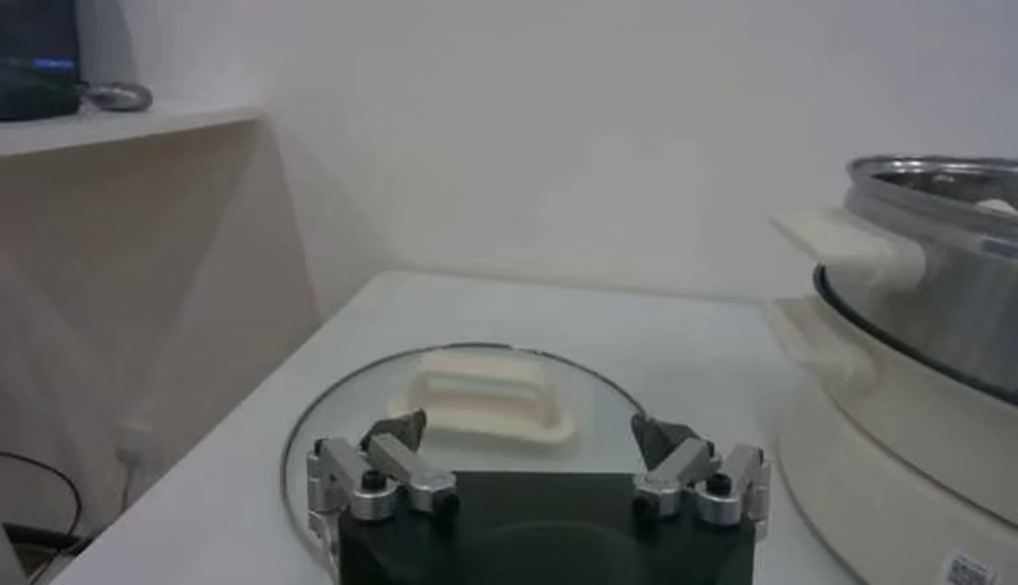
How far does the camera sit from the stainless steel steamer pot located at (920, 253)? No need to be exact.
242 mm
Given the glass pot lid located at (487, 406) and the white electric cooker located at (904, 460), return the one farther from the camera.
the glass pot lid
